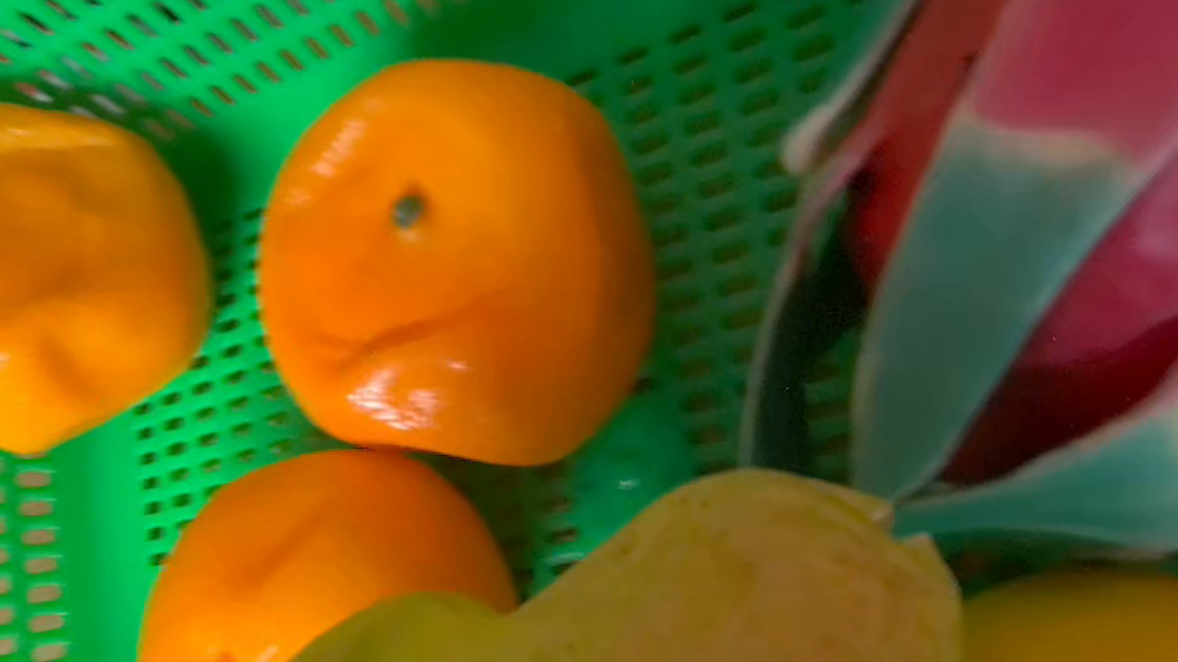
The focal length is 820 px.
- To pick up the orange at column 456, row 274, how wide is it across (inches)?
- 2.9 in.
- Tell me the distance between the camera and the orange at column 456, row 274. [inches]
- 5.4 in.
